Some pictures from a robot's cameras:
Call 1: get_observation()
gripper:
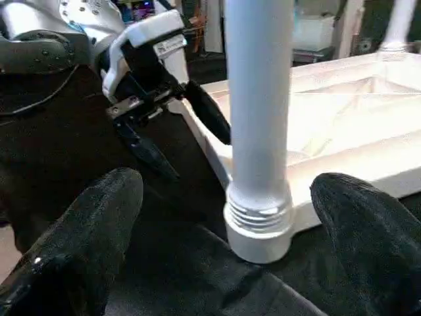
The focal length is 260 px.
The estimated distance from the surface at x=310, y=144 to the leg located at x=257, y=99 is 228 millimetres.
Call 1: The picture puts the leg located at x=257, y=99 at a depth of 161 millimetres.
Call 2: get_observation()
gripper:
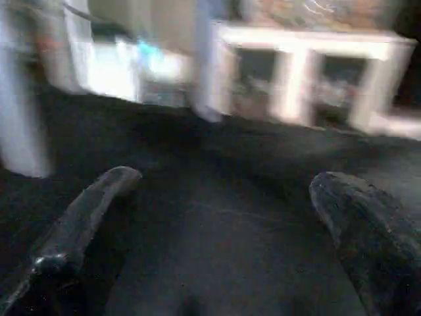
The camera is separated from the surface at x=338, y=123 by 1109 millimetres.
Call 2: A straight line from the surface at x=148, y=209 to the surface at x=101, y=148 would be 191 millimetres long.
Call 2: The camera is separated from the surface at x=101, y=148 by 458 millimetres.
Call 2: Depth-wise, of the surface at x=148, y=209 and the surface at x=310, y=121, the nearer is the surface at x=148, y=209.
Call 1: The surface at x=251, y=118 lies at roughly 168 millimetres from the camera.
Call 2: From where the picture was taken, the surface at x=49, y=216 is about 314 millimetres away.
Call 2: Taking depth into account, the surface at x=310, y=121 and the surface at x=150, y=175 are 933 millimetres apart.
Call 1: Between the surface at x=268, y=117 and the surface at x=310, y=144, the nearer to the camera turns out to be the surface at x=268, y=117.
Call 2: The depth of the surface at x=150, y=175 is 398 millimetres.
